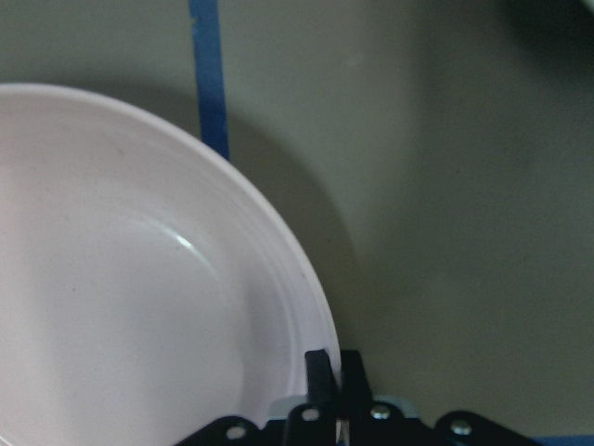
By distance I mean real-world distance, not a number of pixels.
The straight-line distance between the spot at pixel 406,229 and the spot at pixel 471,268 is 0.035 m.
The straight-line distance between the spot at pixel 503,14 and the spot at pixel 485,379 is 0.159 m.
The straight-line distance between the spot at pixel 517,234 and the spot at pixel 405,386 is 0.087 m.
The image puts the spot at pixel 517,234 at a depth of 0.186 m.
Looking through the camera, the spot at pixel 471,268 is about 0.190 m away.
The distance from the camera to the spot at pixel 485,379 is 0.203 m.
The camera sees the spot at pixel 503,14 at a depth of 0.164 m.
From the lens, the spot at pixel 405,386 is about 0.205 m away.
